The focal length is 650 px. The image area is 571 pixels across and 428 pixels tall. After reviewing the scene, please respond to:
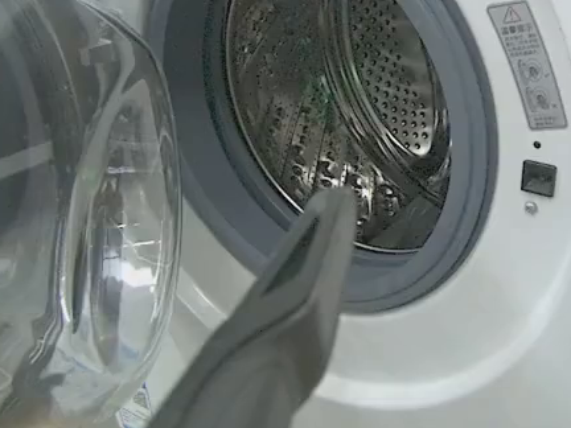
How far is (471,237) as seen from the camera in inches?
17.42

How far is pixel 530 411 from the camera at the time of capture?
0.441 metres

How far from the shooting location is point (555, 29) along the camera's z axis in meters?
0.339

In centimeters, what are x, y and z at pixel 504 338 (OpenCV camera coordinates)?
(15.4, 9.1, 44.9)

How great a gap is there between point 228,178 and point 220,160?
19 mm

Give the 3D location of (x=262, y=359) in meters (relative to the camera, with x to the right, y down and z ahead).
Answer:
(-0.002, 0.018, 0.085)

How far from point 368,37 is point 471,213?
14.44 inches

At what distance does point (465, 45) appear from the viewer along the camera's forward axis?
1.266ft

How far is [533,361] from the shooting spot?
422 mm

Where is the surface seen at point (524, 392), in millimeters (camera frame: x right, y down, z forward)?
(164, 127, 438)

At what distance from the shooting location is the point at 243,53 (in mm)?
659

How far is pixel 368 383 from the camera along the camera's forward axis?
1.862 ft

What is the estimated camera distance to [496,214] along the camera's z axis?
1.376ft

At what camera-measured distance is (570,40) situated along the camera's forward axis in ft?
1.051

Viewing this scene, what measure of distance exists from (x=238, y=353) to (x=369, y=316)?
1.543 ft
